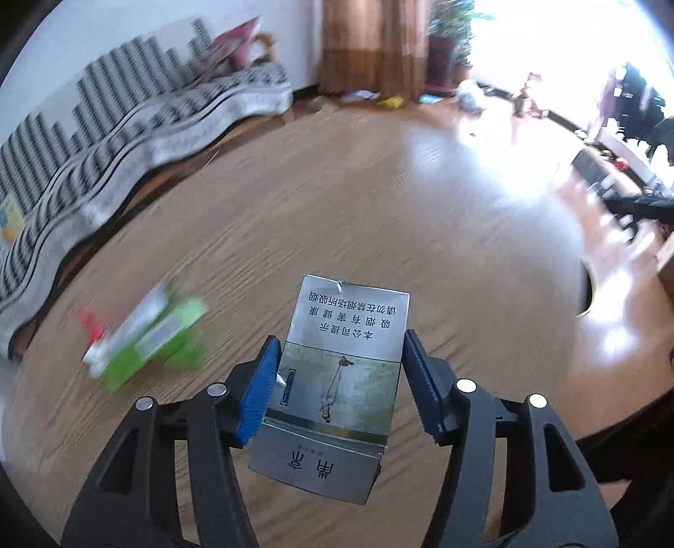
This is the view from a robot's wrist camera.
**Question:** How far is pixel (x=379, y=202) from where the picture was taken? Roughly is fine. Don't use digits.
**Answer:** twenty-eight centimetres

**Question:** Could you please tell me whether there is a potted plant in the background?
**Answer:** Yes, there is a potted plant near the curtain.

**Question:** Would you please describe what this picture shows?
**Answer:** A black gripper with blue pads is around a silver pack with Chinese text above a wooden table, with a blurry green, white and red item to the left and a living space with a patterned seat behind.

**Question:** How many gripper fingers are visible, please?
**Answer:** Two fingers.

